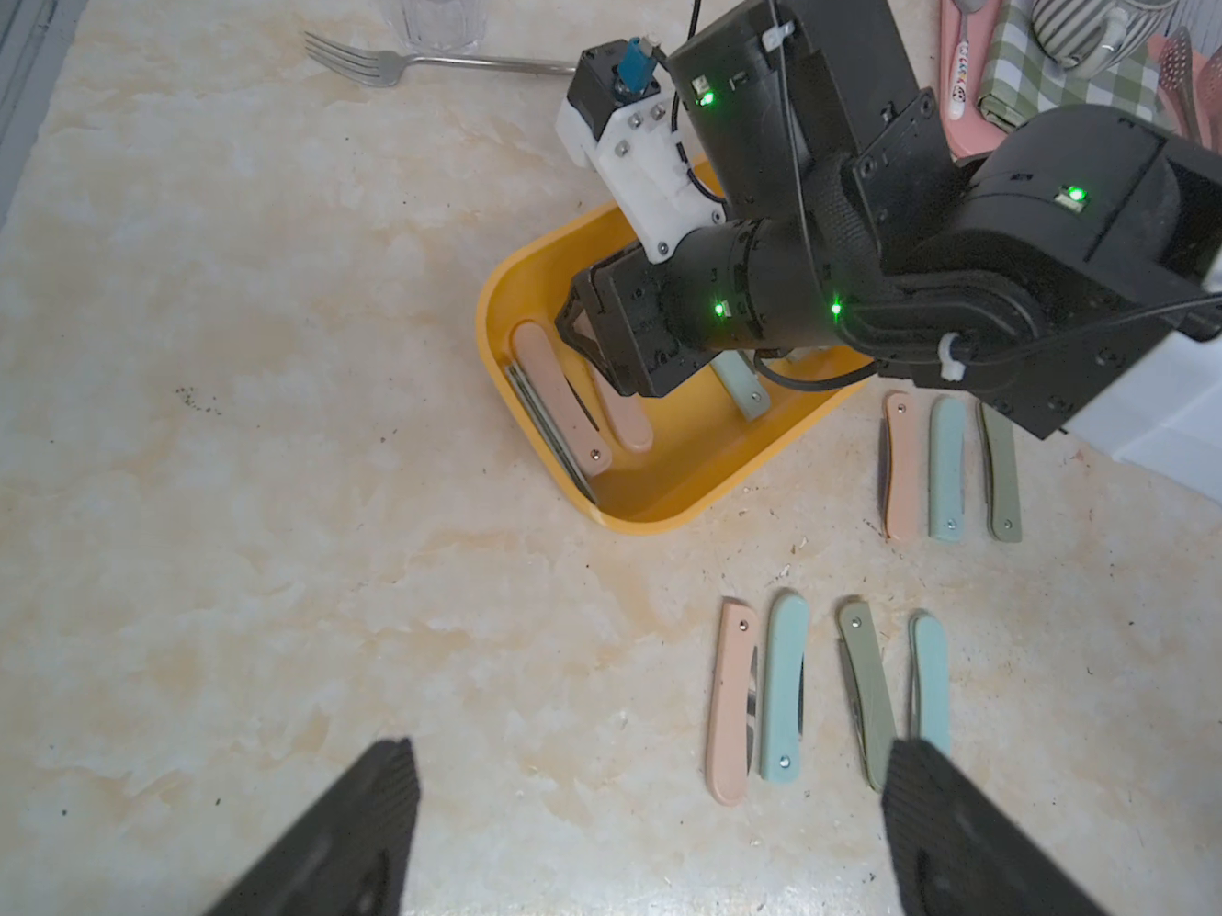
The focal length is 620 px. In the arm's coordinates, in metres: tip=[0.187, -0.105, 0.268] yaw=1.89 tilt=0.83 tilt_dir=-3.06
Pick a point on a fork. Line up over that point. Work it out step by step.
Fork: pixel (398, 63)
Spot straight below the gripper: (509, 659)
Error right in the picture: about -0.095 m
Error up in the picture: about 0.353 m
Picture right, in the arm's axes = (cos(yaw), sin(yaw)) = (cos(1.89), sin(1.89)) = (-0.314, 0.949)
Picture up, in the arm's axes = (-sin(yaw), cos(yaw)) = (-0.949, -0.314)
Move = error right * picture right + error up * picture up = -0.095 * (-0.314, 0.949) + 0.353 * (-0.949, -0.314) = (-0.305, -0.201) m
Target = tip + move = (0.187, -0.105) + (-0.305, -0.201) = (-0.118, -0.306) m
Length of the move = sqrt((-0.305)^2 + (-0.201)^2) = 0.365 m
Lined up already (within 0.02 m)? 0.365 >= 0.02, so no
